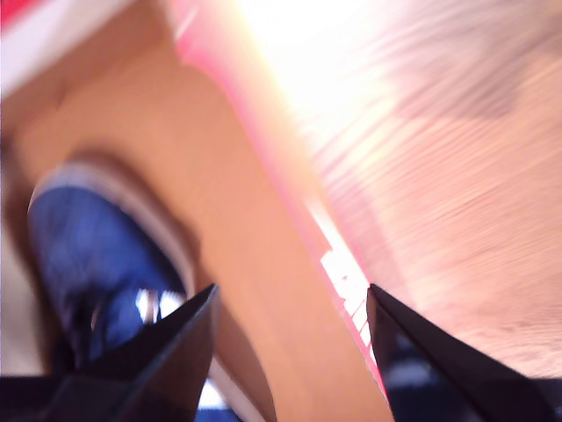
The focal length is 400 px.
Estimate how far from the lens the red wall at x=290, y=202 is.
0.257 meters.
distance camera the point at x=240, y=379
0.306 meters.
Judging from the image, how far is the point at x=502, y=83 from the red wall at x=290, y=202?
0.136 meters.
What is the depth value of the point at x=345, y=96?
0.232 meters.
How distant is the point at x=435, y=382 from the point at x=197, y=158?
0.209 meters.
